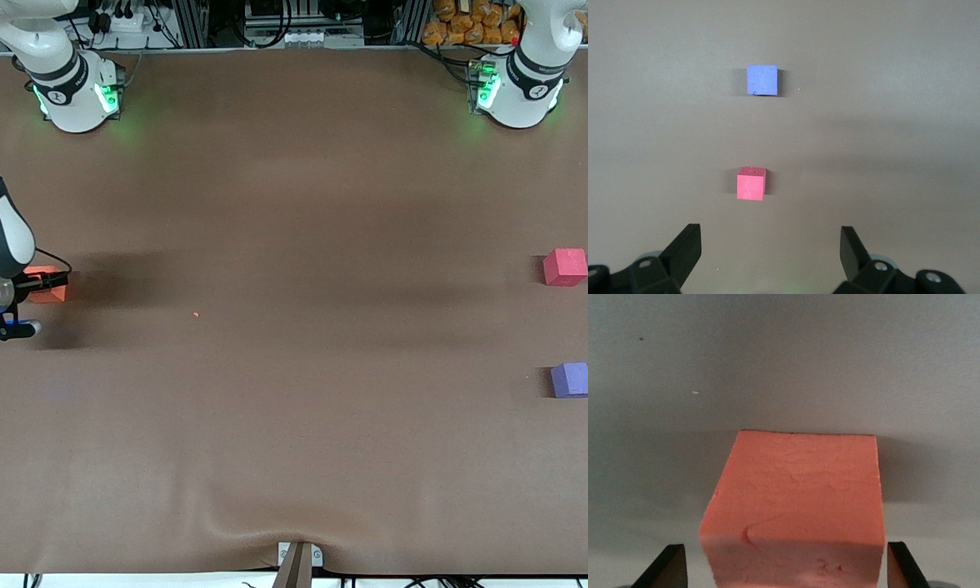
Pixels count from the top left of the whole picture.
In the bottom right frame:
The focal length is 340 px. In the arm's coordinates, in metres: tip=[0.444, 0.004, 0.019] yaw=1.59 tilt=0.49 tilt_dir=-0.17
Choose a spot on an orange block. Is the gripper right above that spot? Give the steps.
Orange block: pixel (798, 521)
Where the gripper would land: (787, 549)
Gap right in the image ~ 0.009 m
Gap up in the image ~ 0.047 m
Image right, in the arm's axes = (cos(yaw), sin(yaw)) = (cos(1.59), sin(1.59)) = (-0.019, 1.000)
Image up, in the arm's axes = (-sin(yaw), cos(yaw)) = (-1.000, -0.019)
Move = gap right * image right + gap up * image up = 0.009 * (-0.019, 1.000) + 0.047 * (-1.000, -0.019) = (-0.047, 0.008) m
Goal = tip + move = (0.444, 0.004) + (-0.047, 0.008) = (0.397, 0.012) m
Distance to move = sqrt((-0.047)**2 + 0.008**2) = 0.048 m
Lined up (within 0.02 m)? 0.048 >= 0.02, so no
